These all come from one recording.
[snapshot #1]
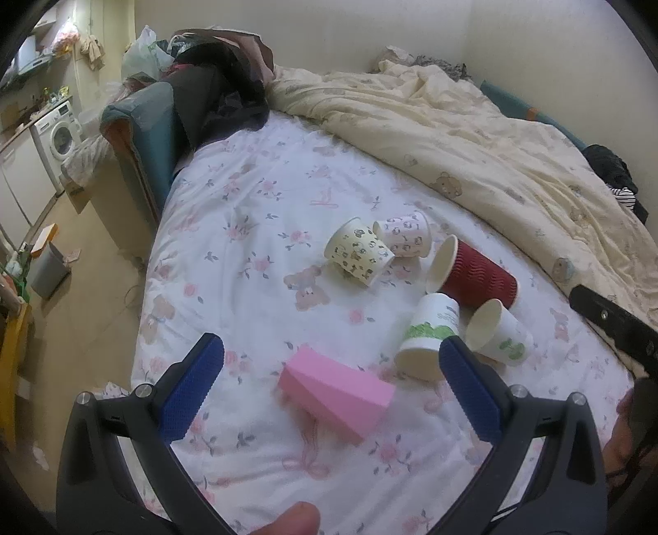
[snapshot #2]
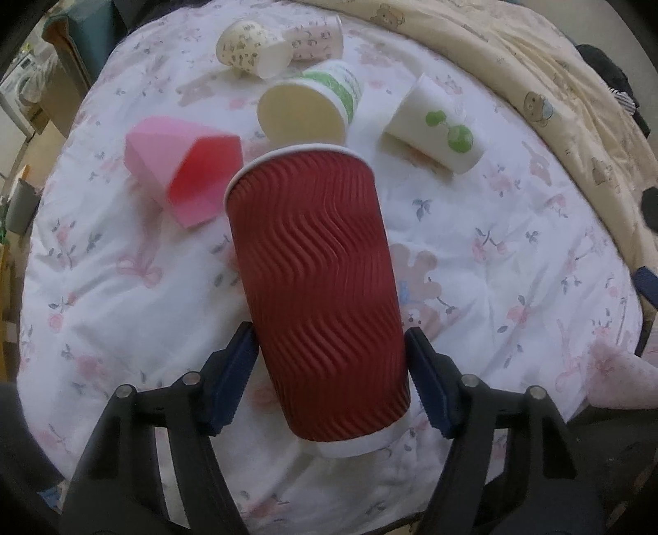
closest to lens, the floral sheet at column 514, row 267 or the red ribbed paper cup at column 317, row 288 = the red ribbed paper cup
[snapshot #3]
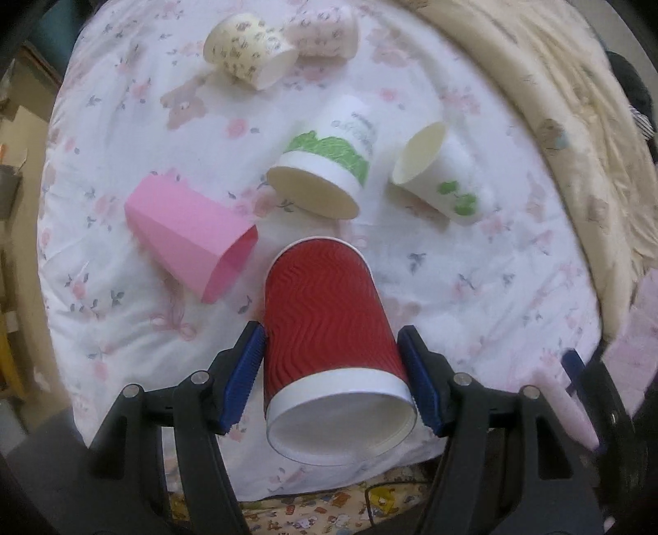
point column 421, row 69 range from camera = 23 cm
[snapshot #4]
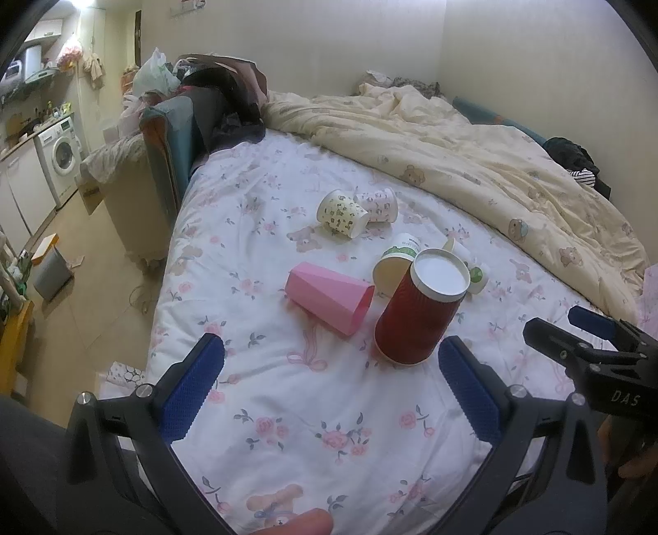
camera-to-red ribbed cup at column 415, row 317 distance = 23 cm
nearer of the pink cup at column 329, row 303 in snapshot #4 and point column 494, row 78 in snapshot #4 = the pink cup at column 329, row 303 in snapshot #4
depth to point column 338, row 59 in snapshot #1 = 106 cm
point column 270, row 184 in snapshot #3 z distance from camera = 18 cm
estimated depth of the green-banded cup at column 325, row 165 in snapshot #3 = 14 cm
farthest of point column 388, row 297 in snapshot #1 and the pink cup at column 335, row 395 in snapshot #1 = point column 388, row 297 in snapshot #1
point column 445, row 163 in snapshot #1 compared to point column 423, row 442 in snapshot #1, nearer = point column 423, row 442 in snapshot #1
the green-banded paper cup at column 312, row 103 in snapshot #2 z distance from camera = 14 cm
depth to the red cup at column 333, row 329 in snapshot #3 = 9 cm
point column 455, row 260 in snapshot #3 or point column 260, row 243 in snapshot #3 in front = point column 260, row 243 in snapshot #3
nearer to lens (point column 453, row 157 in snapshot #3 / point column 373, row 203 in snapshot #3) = point column 453, row 157 in snapshot #3
